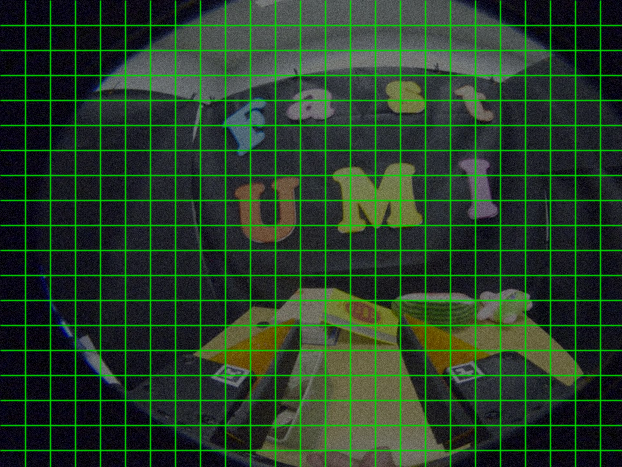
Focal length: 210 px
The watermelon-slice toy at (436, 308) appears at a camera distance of 51.5 centimeters.
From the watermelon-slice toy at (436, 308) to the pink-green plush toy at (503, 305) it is 24.8 centimeters.
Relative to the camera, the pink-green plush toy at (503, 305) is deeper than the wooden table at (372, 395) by 9.8 centimeters.
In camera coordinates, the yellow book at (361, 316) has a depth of 59.7 centimeters.
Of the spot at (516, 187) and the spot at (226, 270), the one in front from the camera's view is the spot at (516, 187).
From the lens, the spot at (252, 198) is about 101.7 centimeters away.
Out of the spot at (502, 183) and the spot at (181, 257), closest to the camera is the spot at (502, 183).
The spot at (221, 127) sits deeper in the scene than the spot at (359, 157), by 19.7 centimeters.
